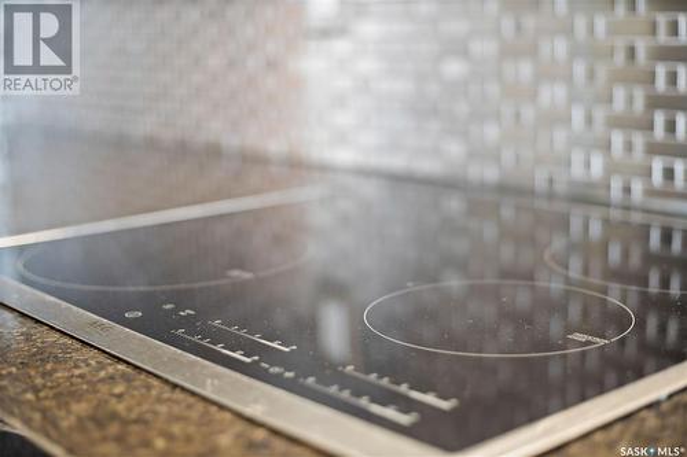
(1) quick q: the surface at x=524, y=129 farther from cam than the power level indicator marking @ x=253, y=336? True or false?
Solution: True
(2) Between the surface at x=487, y=73 and the ceramic cooktop burner ring @ x=157, y=287, which is at greater depth? Reply in plain English.
Solution: The surface at x=487, y=73 is further.
(3) Quick one: depth of the surface at x=521, y=389? Reply in plain English.
Solution: The surface at x=521, y=389 sits about 0.86m away.
(4) The surface at x=477, y=19 is how far from the camera? Reply in plain English.
Solution: Somewhere near 1.47m.
